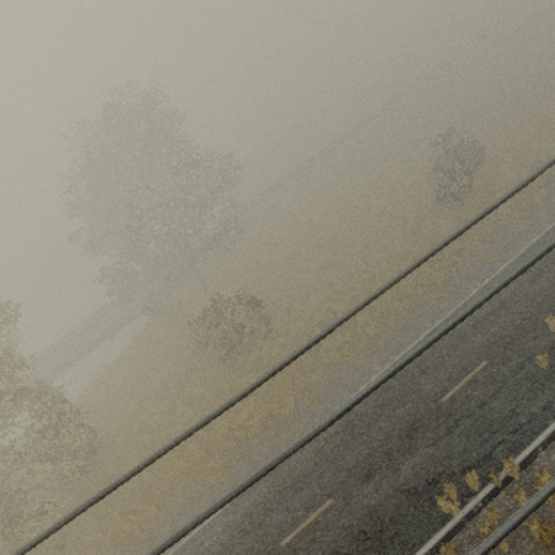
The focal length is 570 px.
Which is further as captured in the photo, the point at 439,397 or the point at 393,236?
the point at 393,236

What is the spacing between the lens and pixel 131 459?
26.4 meters

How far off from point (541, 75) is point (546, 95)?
300cm

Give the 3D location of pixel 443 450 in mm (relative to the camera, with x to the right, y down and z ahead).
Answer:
(5163, 5516, 17882)

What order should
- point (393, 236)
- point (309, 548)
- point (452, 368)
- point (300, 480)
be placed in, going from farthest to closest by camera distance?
point (393, 236) > point (452, 368) > point (300, 480) > point (309, 548)

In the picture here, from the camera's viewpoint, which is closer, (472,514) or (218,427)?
(472,514)

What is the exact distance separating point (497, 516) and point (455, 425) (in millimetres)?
3967

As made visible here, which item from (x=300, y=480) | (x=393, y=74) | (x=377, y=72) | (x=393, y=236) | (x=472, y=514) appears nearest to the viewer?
(x=472, y=514)

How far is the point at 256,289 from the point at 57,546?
19514mm

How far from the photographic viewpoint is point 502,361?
20.3 meters

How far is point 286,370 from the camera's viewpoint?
87.4 ft

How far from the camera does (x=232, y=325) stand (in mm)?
29876

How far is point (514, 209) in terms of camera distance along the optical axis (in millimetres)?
29123

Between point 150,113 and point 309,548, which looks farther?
point 150,113
